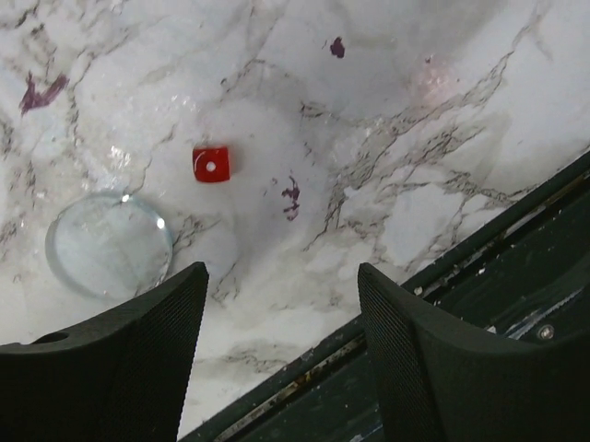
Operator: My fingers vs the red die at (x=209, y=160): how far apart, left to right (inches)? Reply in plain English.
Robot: It's 1.4 inches left.
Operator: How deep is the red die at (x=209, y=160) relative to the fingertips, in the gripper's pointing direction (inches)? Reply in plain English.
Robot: 2.3 inches along the approach axis.
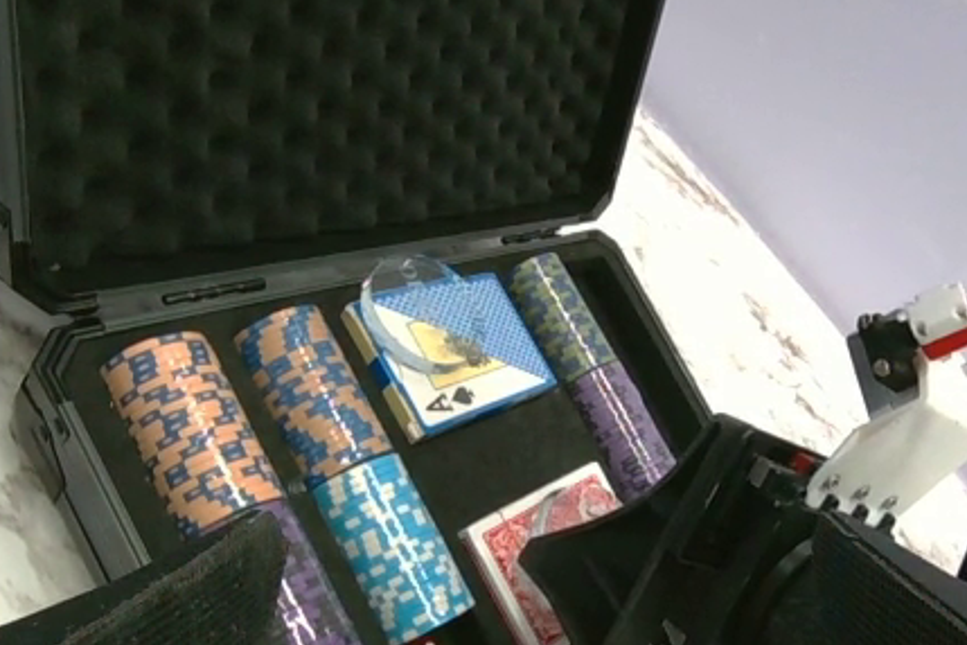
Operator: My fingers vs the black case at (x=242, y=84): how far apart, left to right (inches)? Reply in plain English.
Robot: It's 4.9 inches left.
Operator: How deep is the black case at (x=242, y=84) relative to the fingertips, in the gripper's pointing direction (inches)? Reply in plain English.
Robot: 9.1 inches along the approach axis.
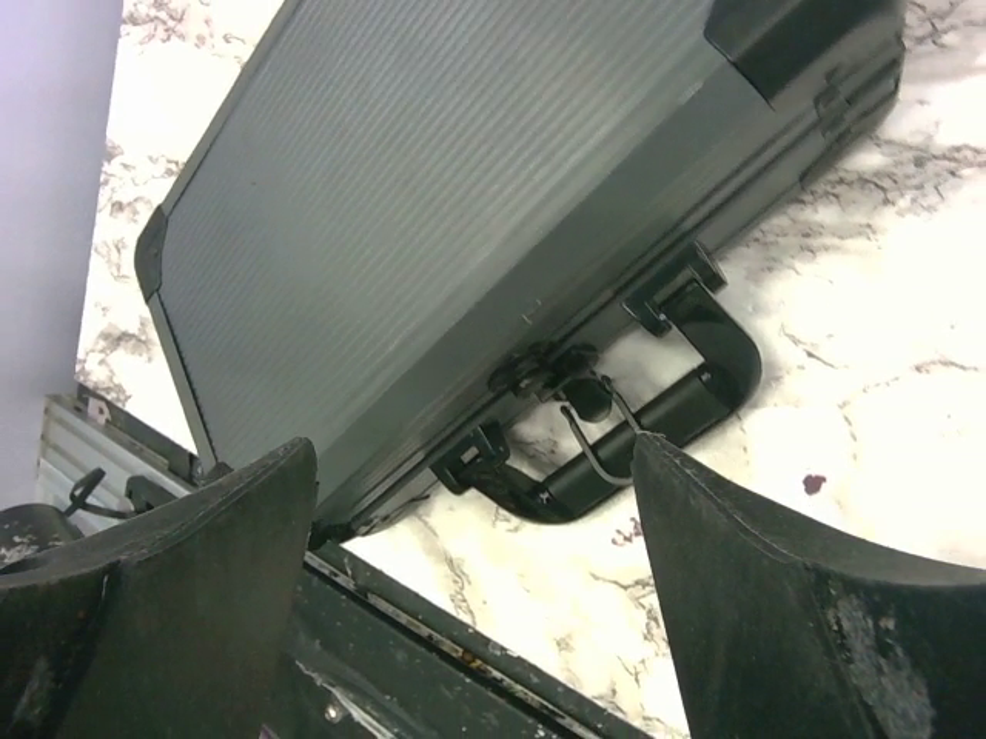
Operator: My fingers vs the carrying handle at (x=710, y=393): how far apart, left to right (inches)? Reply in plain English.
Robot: It's 3.7 inches right.
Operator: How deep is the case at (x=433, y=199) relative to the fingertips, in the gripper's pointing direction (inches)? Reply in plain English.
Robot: 4.5 inches along the approach axis.
